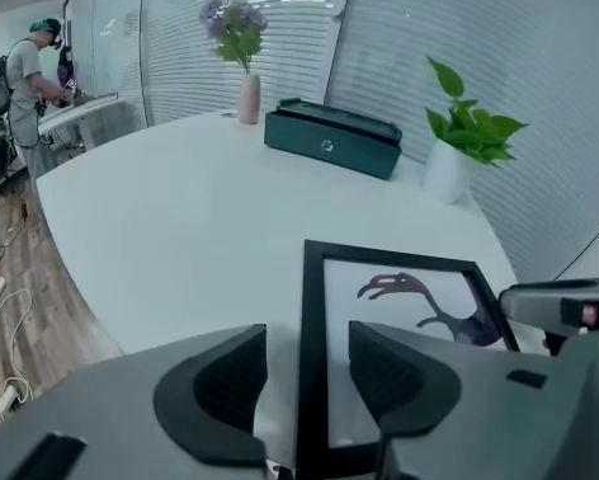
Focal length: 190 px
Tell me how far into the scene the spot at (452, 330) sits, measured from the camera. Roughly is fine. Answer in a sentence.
The depth is 0.12 m.
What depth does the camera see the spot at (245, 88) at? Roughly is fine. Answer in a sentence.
That's 0.38 m.
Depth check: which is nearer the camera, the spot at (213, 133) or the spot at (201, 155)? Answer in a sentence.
The spot at (201, 155) is closest.
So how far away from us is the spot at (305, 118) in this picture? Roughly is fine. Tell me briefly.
Close to 0.31 m.
